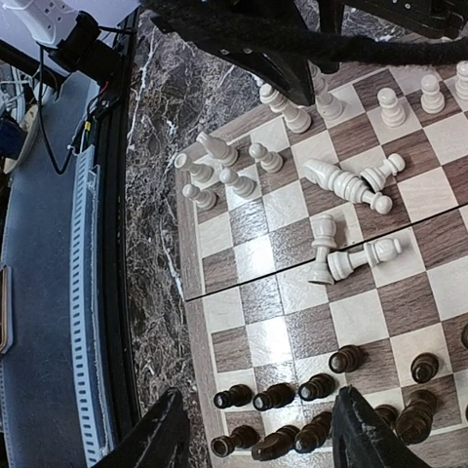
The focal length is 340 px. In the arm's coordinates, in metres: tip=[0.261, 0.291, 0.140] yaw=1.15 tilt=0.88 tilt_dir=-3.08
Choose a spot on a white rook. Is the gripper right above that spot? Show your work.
White rook: at (297, 119)
Spot straight below the gripper: (335, 376)
Offset right in the picture ≈ -0.020 m
Offset up in the picture ≈ 0.170 m
Picture right, in the arm's axes = (cos(yaw), sin(yaw)) = (cos(1.15), sin(1.15)) = (0.408, 0.913)
Picture up, in the arm's axes = (-sin(yaw), cos(yaw)) = (-0.913, 0.408)
Move = offset right × picture right + offset up × picture up = -0.020 × (0.408, 0.913) + 0.170 × (-0.913, 0.408) = (-0.163, 0.051) m
New position = tip + move = (0.261, 0.291) + (-0.163, 0.051) = (0.098, 0.342) m
Distance to move = √((-0.163)² + 0.051²) = 0.171 m
Lined up (within 0.02 m)? 0.171 ≥ 0.02, so no
